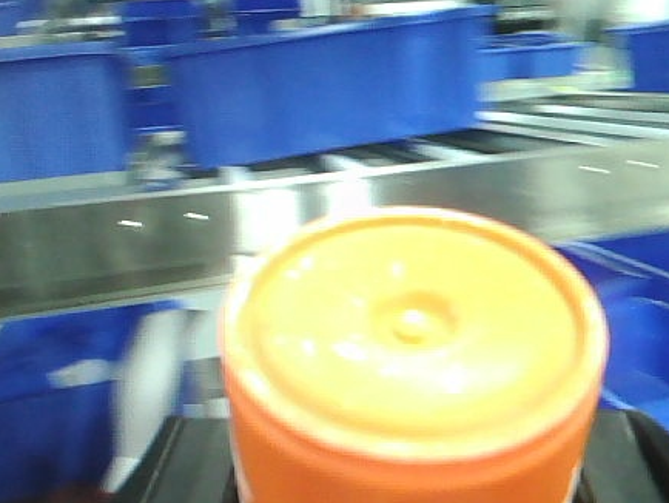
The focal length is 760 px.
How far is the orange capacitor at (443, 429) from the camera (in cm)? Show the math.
Real span: about 4.0 cm
Edge pixels: (231, 429), (589, 429)
Span in the image = 589 - 231 = 358 px
Distance from the camera = focal length * real span / span in the image = 760 * 4.0 / 358 = 8.5 cm
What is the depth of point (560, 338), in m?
0.087
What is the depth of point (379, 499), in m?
0.077
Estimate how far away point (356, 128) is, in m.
1.091
